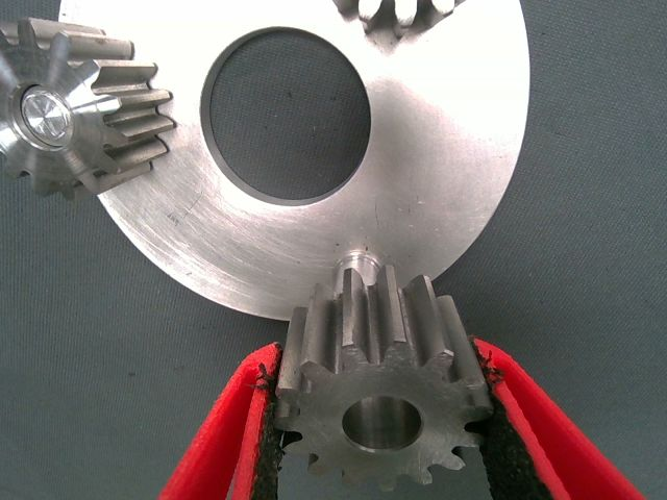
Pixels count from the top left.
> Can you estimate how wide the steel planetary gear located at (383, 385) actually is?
approximately 4.0 cm
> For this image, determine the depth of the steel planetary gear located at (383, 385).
approximately 7.3 cm
